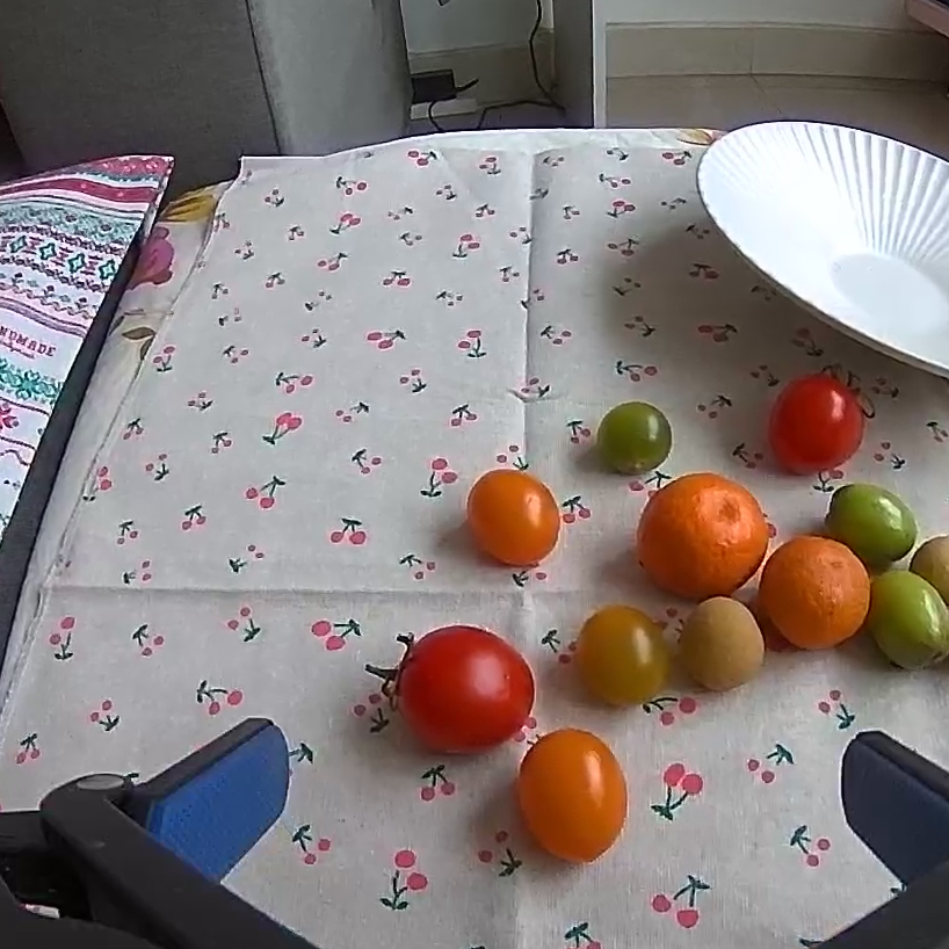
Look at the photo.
Prompt: For a person standing where the camera is and facing the same way, which hand, left or right, is nearer to the white plate at <871, 231>?
Response: Right

Prompt: Cropping away the half of the image without the white plate at <871, 231>, which half would be kept, left or right?
Response: Right

